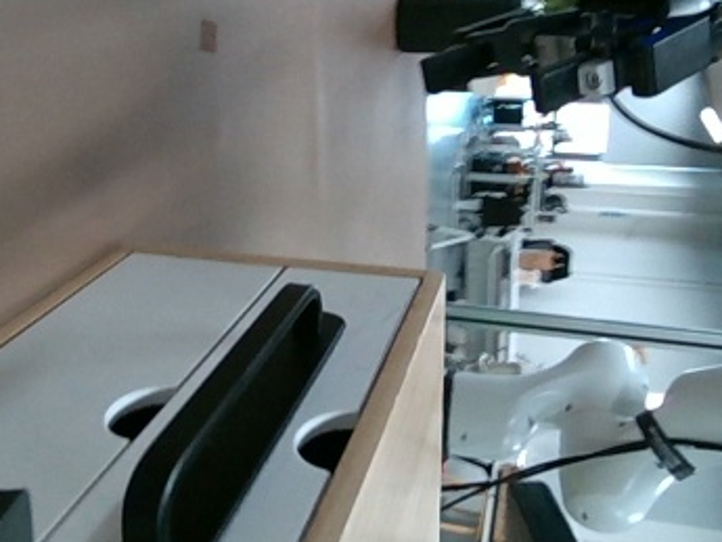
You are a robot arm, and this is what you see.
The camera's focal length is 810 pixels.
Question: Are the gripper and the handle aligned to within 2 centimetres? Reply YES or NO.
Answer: NO

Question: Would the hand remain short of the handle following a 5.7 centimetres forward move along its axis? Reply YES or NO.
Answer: YES

